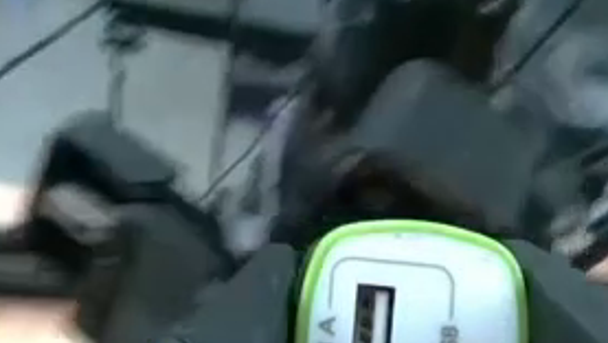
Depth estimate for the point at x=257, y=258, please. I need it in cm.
10.3
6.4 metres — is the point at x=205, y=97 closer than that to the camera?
Yes
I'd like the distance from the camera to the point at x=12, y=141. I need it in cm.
294.8
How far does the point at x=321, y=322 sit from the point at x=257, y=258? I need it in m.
0.019
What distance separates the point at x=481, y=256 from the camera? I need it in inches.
3.5
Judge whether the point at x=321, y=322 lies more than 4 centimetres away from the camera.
Yes
